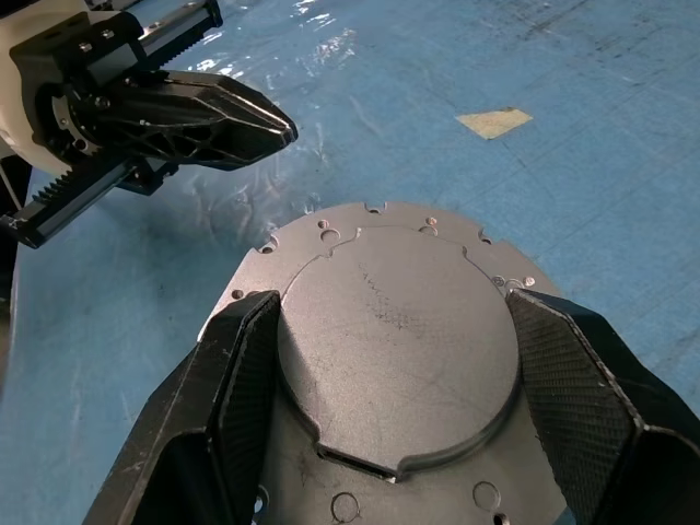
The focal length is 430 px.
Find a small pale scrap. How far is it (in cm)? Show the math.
Position in the image: (489, 125)
Edge pixels: (469, 128), (532, 117)
Size in the image = √((532 - 469)² + (128 - 117)²) = 64 px
Physical size ≈ 2.9 cm
Depth = focal length · physical size / size in the image = 430 · 2.9 / 64 = 19.5 cm
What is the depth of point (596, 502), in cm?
6.5
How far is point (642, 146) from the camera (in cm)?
17.2
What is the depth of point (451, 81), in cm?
24.2
